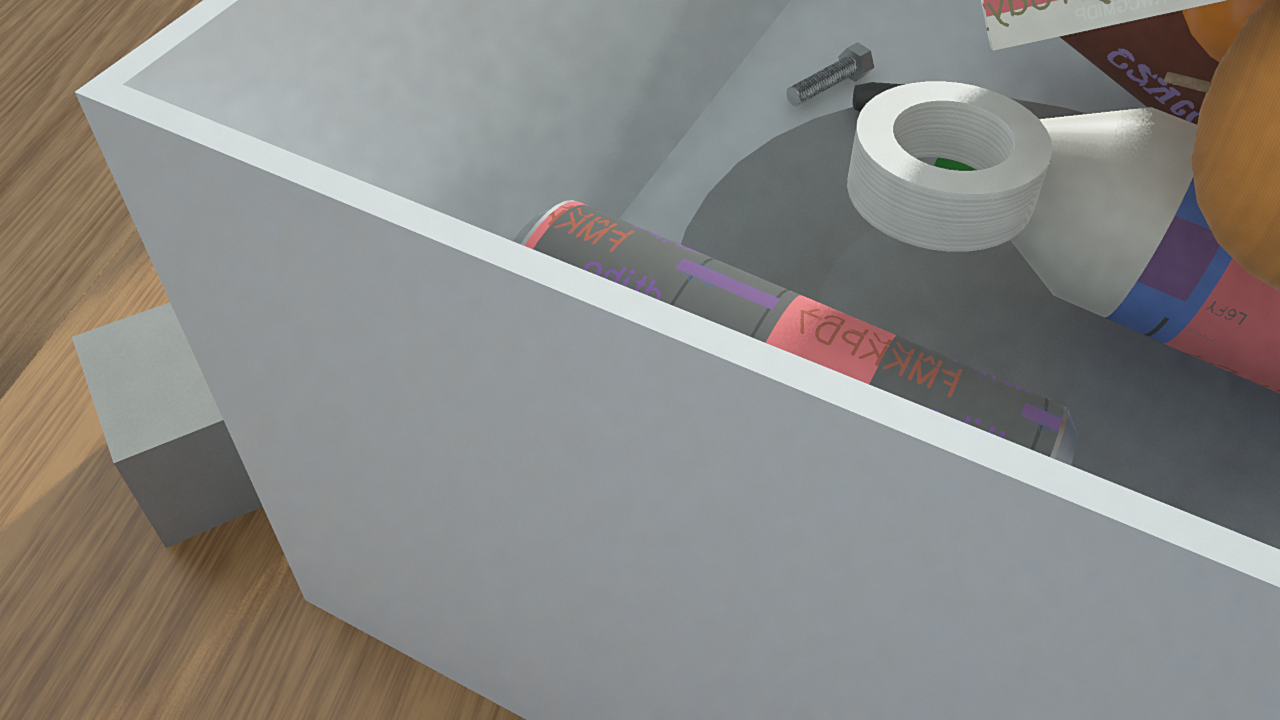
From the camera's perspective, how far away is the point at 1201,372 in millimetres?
353

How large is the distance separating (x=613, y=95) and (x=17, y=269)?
1.127 metres

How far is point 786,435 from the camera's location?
0.477 feet

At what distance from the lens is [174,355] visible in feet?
0.988

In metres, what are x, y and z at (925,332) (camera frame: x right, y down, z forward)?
(0.094, -0.009, 0.361)

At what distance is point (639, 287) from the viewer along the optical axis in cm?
24.9

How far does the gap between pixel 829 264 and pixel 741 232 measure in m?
0.032

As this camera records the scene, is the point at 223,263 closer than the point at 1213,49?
Yes

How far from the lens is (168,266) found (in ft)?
0.651

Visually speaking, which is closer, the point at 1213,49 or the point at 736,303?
the point at 736,303

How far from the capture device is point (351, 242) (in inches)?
6.43

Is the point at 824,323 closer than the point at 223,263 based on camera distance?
No

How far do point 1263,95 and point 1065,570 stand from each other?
0.151 m

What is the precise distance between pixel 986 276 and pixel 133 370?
0.270 meters

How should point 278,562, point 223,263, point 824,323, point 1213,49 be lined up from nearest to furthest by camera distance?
point 223,263, point 824,323, point 278,562, point 1213,49

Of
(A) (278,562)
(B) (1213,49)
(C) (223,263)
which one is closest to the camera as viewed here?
(C) (223,263)

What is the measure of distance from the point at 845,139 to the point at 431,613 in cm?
24.0

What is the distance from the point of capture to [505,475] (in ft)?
0.631

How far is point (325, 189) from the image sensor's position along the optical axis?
0.159m

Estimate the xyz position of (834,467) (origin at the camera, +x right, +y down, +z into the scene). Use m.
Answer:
(0.026, 0.014, 0.145)

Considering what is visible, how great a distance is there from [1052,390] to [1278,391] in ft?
0.202

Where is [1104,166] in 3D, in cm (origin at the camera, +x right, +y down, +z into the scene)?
(12.8, -5.3, 30.3)

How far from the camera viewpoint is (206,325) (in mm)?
208
